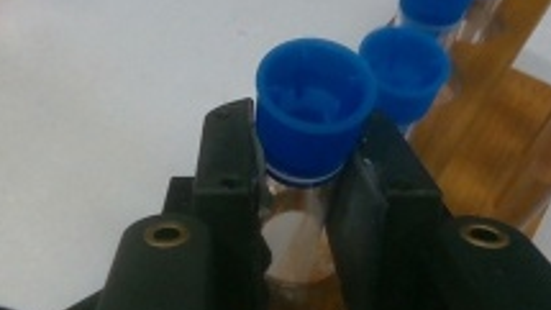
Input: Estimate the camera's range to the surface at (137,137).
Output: 24.0 cm
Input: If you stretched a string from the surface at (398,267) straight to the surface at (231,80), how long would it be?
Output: 19.5 cm
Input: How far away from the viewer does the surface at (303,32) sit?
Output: 28.6 cm
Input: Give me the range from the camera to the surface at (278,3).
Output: 30.0 cm
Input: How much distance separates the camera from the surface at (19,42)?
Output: 27.2 cm
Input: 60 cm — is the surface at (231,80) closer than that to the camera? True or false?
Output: true
